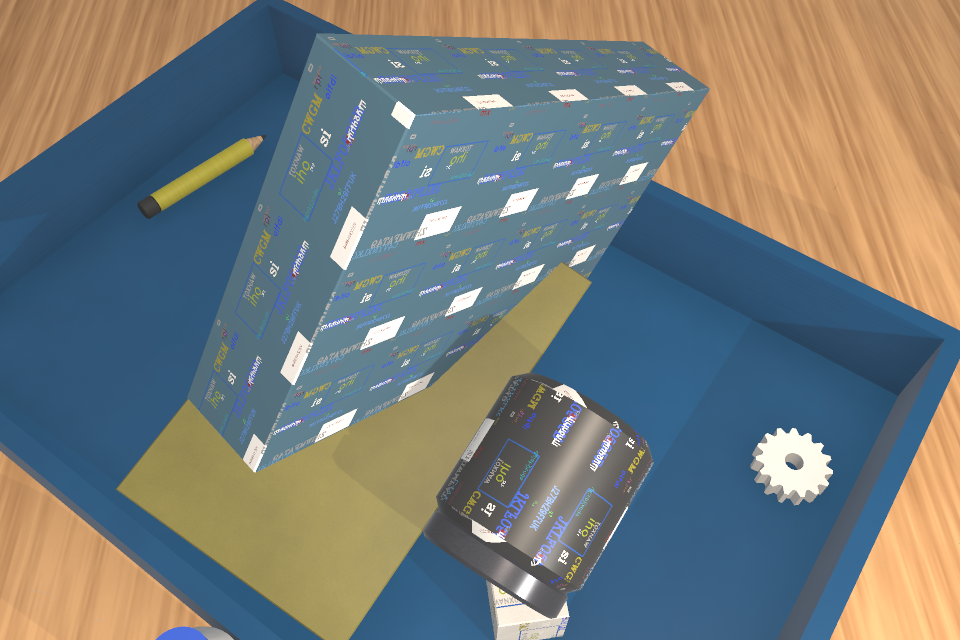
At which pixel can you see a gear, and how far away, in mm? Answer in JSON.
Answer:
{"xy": [786, 477], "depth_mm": 552}

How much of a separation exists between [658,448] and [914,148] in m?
0.383

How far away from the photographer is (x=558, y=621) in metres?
0.478

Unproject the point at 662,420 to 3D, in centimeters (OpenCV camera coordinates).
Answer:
(12.4, 6.8, 58.9)

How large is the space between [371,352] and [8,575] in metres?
0.303

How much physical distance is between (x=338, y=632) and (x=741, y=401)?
1.019 feet

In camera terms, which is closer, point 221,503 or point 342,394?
point 342,394

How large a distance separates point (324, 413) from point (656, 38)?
0.573m

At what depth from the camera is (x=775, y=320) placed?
2.043 feet

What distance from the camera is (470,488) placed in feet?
1.396

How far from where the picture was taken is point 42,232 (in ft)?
2.122

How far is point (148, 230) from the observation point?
0.680 metres

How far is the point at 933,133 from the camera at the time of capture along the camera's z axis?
75.4cm

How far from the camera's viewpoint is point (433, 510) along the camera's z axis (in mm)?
481

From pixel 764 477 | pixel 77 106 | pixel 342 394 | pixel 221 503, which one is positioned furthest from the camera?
pixel 77 106

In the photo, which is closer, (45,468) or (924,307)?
(45,468)

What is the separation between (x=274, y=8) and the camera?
72.5cm

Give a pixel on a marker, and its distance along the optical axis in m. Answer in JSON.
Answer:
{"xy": [198, 176], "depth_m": 0.695}

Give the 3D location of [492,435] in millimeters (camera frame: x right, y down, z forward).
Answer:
(6, 58, 437)
